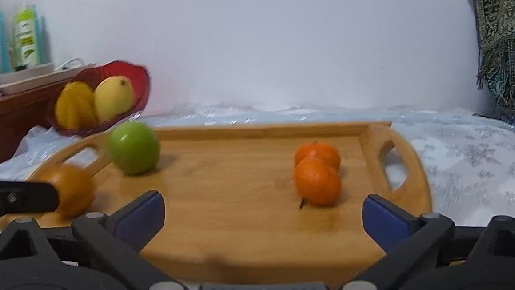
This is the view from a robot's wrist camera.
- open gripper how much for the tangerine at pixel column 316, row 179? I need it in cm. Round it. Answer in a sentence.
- From the image, the width of the tangerine at pixel column 316, row 179 is estimated at 4 centimetres.
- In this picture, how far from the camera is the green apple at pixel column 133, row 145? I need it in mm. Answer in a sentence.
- The camera sees the green apple at pixel column 133, row 145 at a depth of 323 millimetres.
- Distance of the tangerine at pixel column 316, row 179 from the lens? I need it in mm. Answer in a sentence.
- From where the picture was taken, the tangerine at pixel column 316, row 179 is about 249 millimetres away.
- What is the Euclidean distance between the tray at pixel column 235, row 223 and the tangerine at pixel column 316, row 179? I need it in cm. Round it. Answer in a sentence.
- The tray at pixel column 235, row 223 and the tangerine at pixel column 316, row 179 sit about 7 centimetres from each other.
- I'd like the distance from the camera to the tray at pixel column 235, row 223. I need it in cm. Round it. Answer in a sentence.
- The camera is separated from the tray at pixel column 235, row 223 by 25 centimetres.
